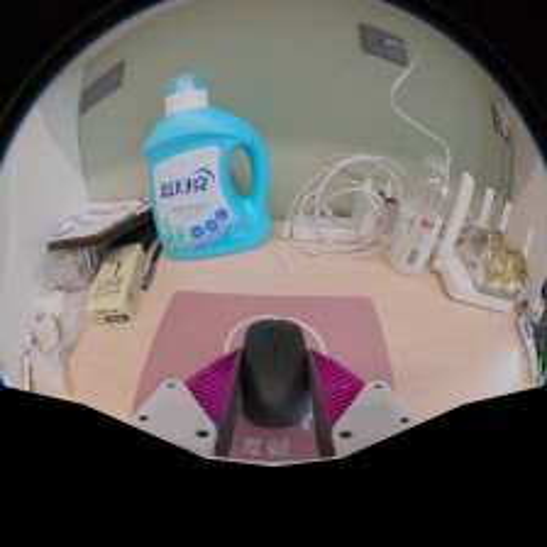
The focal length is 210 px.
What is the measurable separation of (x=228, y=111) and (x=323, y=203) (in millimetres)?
237

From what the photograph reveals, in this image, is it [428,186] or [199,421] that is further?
[428,186]

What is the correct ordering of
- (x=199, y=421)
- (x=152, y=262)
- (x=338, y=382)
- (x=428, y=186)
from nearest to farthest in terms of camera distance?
(x=199, y=421) < (x=338, y=382) < (x=428, y=186) < (x=152, y=262)

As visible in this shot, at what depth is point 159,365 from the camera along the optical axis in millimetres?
187

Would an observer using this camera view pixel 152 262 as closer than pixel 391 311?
No

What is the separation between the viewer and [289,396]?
0.121 meters

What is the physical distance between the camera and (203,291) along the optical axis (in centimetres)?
27.0

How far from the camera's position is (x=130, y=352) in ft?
0.635

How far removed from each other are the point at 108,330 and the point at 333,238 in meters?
0.369

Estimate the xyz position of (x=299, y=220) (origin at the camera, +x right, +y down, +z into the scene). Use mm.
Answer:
(43, -88, 354)

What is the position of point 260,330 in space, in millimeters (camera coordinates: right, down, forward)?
(-10, 44, 158)

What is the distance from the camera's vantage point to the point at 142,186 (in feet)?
1.228

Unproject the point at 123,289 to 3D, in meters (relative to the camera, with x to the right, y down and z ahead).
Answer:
(-0.197, 0.022, 0.228)

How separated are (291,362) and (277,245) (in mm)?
236

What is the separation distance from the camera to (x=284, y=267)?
305mm

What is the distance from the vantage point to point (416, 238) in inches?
9.51

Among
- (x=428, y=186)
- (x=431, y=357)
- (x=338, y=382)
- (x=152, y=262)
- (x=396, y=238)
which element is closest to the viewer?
(x=338, y=382)

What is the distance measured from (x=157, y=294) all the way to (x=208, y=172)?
177mm

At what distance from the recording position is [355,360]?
0.196 m

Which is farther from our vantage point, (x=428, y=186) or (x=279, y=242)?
(x=279, y=242)

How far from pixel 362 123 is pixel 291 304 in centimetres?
30.9

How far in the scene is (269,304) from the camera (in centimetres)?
25.4

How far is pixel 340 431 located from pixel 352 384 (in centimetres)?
4.1
